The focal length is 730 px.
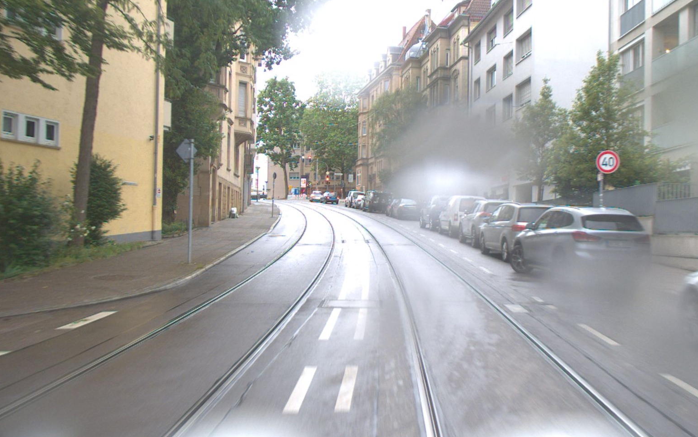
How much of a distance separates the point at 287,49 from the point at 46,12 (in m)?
24.3

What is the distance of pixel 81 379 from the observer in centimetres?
673

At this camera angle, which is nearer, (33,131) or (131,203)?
(33,131)

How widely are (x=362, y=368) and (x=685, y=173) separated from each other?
25.5m

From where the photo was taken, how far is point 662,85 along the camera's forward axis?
29612 mm

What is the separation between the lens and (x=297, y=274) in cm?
1644

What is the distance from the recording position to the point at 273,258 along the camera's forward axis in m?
20.8

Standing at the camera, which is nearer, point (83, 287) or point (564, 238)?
point (83, 287)

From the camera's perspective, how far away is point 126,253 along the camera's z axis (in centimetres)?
2115

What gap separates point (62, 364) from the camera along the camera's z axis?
24.3 ft

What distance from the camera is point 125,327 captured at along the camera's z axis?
9510mm

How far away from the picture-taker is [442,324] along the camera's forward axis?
9.64 meters

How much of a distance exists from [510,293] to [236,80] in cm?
3876

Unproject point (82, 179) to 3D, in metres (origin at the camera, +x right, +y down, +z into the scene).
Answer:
(-7.01, -0.99, 19.70)

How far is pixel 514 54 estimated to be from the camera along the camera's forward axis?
46.9 m

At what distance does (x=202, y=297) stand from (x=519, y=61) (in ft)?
123

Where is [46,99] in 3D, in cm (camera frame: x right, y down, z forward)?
(-854, -320, 2110)

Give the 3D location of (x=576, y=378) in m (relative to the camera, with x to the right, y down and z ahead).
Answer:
(2.07, 1.39, 6.62)

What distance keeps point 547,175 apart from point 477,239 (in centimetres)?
1039

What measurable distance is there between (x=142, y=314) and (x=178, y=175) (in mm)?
23510

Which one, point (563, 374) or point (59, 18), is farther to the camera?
point (59, 18)

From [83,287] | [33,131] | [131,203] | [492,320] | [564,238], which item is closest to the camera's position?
[492,320]

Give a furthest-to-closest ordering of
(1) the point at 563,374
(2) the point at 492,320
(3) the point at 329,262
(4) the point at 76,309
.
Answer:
(3) the point at 329,262 > (4) the point at 76,309 > (2) the point at 492,320 > (1) the point at 563,374
